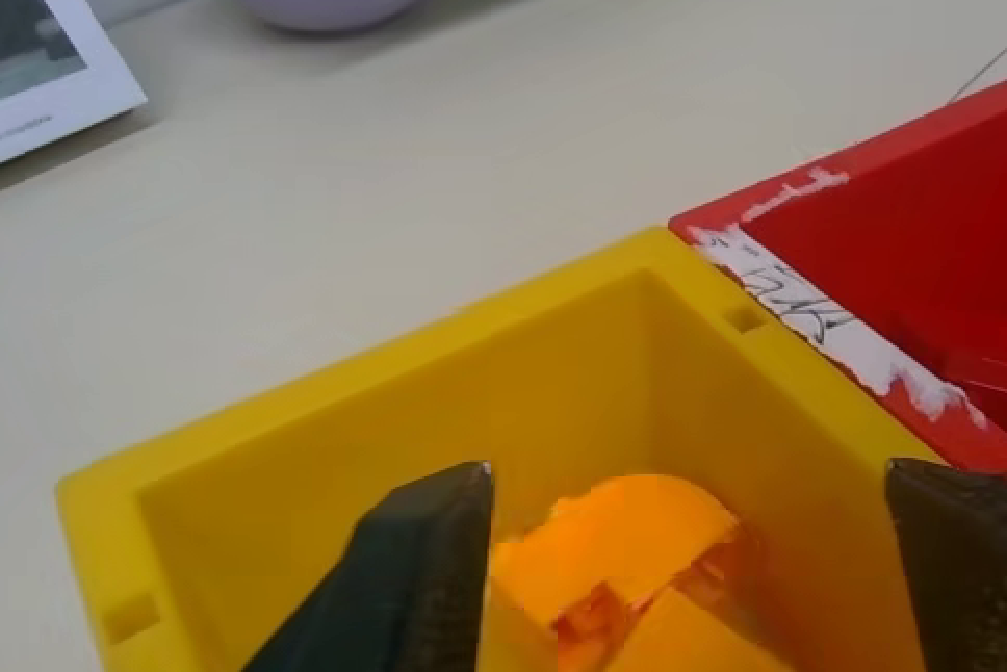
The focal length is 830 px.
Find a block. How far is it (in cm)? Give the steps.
Position in the image: (606, 537)
Edges: (531, 618), (706, 491)
Size in the image = √((706 − 531)² + (618 − 491)²) = 216 px
Physical size ≈ 4.5 cm
Distance = focal length × physical size / size in the image = 830 × 4.5 / 216 = 17.3 cm
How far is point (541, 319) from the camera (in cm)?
15.3
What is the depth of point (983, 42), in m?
0.383
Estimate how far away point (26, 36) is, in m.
0.334
